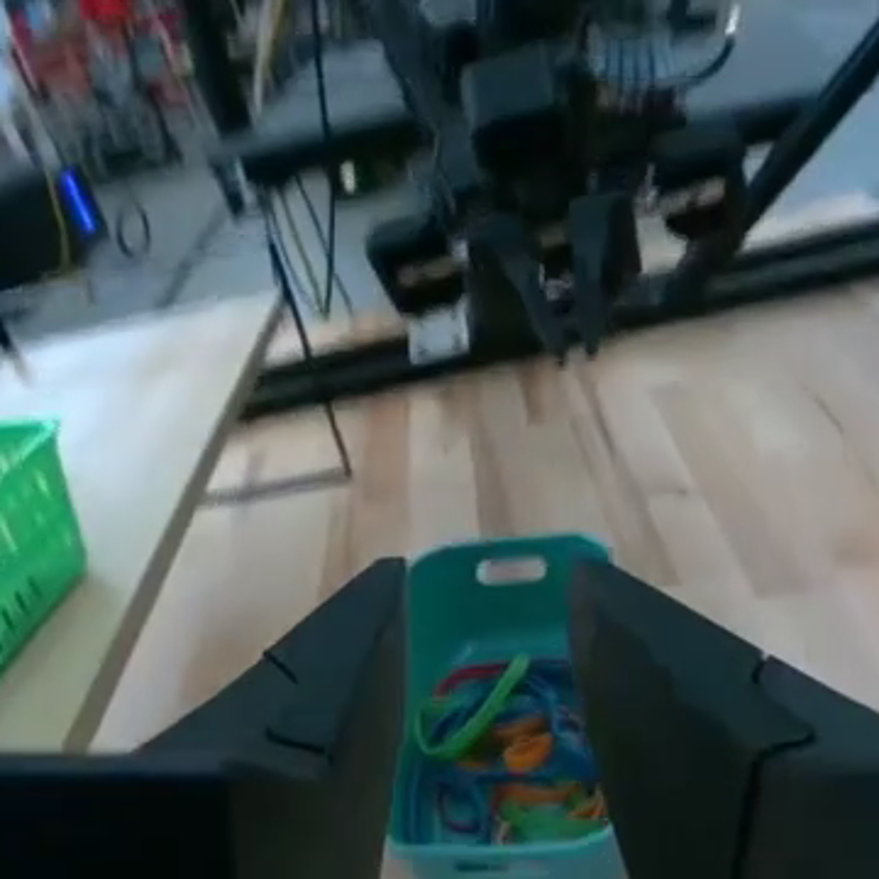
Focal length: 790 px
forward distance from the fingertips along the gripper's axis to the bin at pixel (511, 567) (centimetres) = 26.3
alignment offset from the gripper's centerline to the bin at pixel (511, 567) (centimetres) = right: 3.6; down: 14.1
